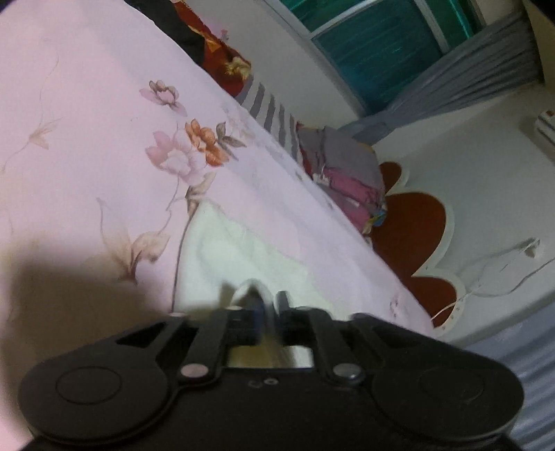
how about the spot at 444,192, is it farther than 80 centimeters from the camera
yes

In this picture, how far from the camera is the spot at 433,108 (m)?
1.471 meters

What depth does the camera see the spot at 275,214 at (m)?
0.278 meters

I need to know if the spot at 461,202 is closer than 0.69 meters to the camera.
no

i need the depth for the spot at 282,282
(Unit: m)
0.236 meters

